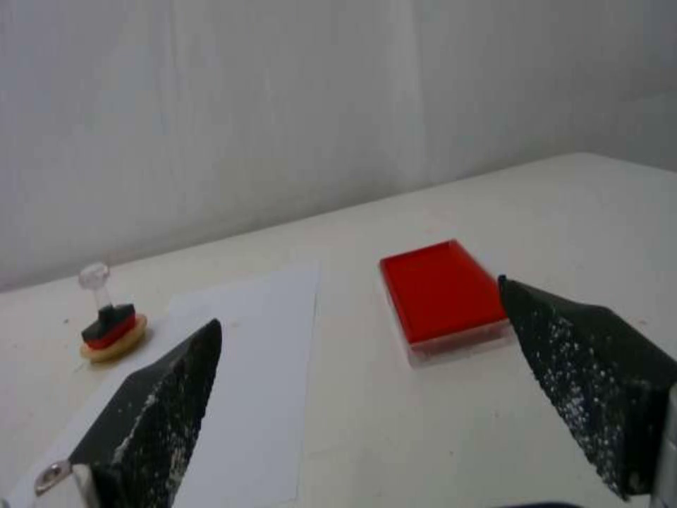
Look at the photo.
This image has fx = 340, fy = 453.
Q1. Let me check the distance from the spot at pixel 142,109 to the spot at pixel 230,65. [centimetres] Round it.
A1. ~17 centimetres

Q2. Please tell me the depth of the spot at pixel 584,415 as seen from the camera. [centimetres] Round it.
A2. It's roughly 8 centimetres from the lens.

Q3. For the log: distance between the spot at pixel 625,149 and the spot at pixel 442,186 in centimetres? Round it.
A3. They're about 34 centimetres apart.

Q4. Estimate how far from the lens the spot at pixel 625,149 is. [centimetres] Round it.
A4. Around 62 centimetres.

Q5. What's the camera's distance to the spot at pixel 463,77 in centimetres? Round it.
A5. 60 centimetres, roughly.

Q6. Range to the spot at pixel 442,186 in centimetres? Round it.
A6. The spot at pixel 442,186 sits about 63 centimetres away.

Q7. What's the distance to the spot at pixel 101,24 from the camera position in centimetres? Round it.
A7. 57 centimetres.

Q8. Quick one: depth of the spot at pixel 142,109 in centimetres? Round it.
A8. About 61 centimetres.

